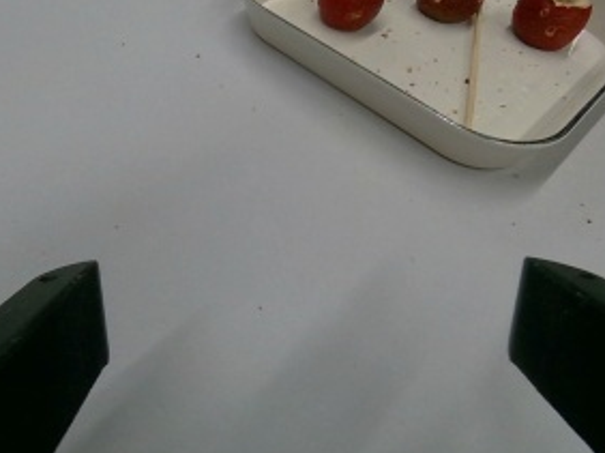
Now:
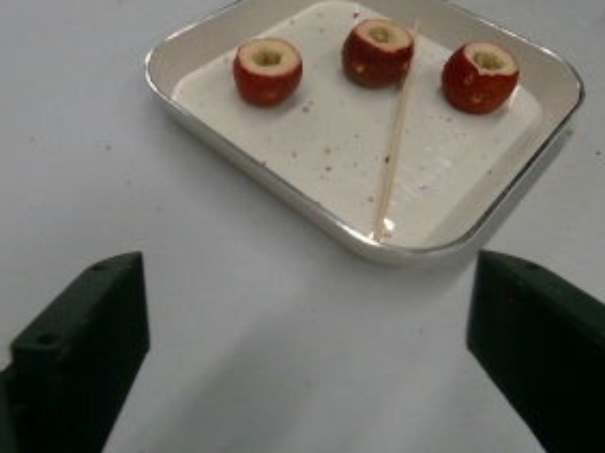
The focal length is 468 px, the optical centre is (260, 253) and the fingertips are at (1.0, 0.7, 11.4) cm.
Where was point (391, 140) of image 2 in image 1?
[469, 65]
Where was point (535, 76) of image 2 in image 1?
[599, 20]
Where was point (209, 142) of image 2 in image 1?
[295, 56]
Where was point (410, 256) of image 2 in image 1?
[502, 145]
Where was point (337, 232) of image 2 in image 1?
[428, 126]
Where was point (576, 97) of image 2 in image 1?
out of view
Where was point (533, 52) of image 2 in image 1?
out of view
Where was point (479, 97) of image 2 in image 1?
[552, 30]
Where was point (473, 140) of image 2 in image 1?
[545, 71]
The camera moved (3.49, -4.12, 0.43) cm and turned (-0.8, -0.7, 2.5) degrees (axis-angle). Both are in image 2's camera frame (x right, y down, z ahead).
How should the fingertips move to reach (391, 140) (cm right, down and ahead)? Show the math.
Same point in image 1: (469, 65)
Lens distortion: small
Corrected for the turn = (469, 65) rotated by (0.8, 0.7, -2.5) degrees = (468, 47)
Shift in y = 47 - 140 = -93 px
Pixels from centre = 47 - 253 = -206 px
Depth = (focal length * move down - pixels from centre * move ahead) / shift = (468 * (-4.12) - (-206) * 0.43) / (-93) = (-1928.16 - (-88.58)) / (-93) = -1839.58 / (-93) = 19.8 cm
Right of the camera = (x - centre x) * depth / focal length = (391 - 260) * 19.8 / 468 = 5.5 cm
Down from the camera = (y - centre y) * depth / focal length = (140 - 253) * 19.8 / 468 = -4.8 cm
From the fingertips = (right, down, depth) - fingertips = (5.5, -4.8, 19.8) - (1.0, 0.7, 11.4) = (4.5, -5.5, 8.4) cm
Is that point where the fingertips would close? no
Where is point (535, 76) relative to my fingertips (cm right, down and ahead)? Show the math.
Same point in image 1: (599, 20)
Lens distortion: small
Corrected for the turn = (599, 20) rotated by (0.8, 0.7, -2.5) degrees = (599, -5)
Shift in y = -5 - 76 = -81 px
Pixels from centre = -5 - 253 = -258 px
Depth = (focal length * move down - pixels from centre * move ahead) / shift = (468 * (-4.12) - (-258) * 0.43) / (-81) = (-1928.16 - (-110.94)) / (-81) = -1817.22 / (-81) = 22.4 cm
Right of the camera: about 13.3 cm
Down from the camera: about -8.6 cm
From the fingertips = (right, down, depth) - fingertips = (13.3, -8.6, 22.4) - (1.0, 0.7, 11.4) = (12.3, -9.3, 11.0) cm
Is that point where the fingertips would close? no
